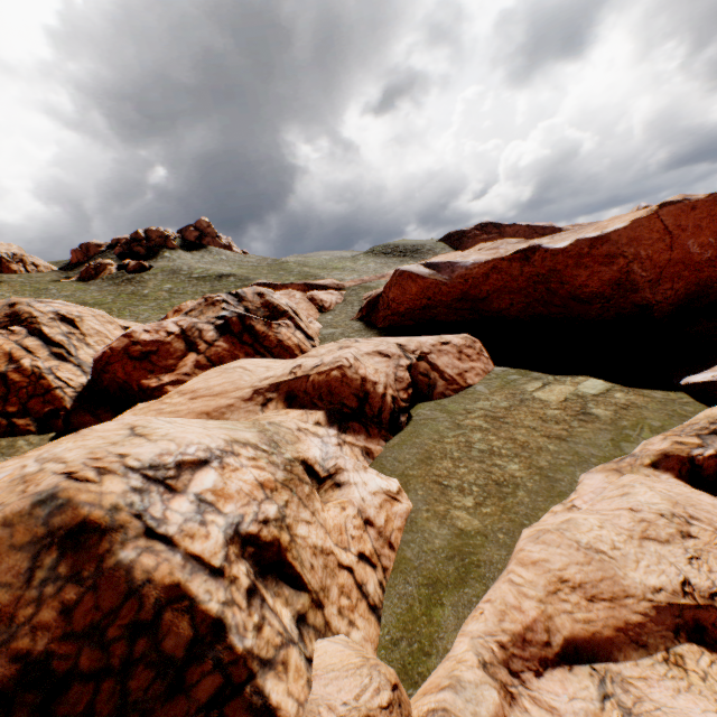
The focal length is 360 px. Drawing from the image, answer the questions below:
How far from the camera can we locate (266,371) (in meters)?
21.3

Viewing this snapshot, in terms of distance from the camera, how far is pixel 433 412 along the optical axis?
63.6 ft

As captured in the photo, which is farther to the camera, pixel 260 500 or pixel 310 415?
pixel 310 415

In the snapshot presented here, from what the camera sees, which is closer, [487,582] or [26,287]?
[487,582]

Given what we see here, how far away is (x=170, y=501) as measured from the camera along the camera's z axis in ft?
22.9

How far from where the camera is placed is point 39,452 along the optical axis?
27.5ft

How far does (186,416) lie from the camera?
17.7 m

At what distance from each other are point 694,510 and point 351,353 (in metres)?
13.9

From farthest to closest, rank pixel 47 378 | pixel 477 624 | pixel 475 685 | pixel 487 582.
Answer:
pixel 47 378, pixel 487 582, pixel 477 624, pixel 475 685

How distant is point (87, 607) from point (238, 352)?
802 inches

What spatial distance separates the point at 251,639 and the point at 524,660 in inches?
221

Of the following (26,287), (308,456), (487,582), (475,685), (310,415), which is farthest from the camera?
(26,287)

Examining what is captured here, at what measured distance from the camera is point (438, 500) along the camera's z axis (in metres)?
13.6

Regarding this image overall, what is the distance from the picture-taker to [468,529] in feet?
40.4

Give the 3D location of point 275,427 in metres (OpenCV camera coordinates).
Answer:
(-3.19, 2.64, 13.72)

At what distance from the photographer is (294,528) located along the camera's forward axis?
8.78 metres

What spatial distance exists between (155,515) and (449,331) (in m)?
28.4

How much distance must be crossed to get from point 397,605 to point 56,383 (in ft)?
75.7

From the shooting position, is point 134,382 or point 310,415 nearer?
point 310,415

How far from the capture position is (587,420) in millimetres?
17844

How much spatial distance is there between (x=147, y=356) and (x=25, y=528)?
19.1 meters

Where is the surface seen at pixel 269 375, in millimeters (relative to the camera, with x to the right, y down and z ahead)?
(-4810, 938, 19359)

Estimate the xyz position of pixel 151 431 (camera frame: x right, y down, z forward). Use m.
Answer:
(-5.24, 1.86, 9.09)
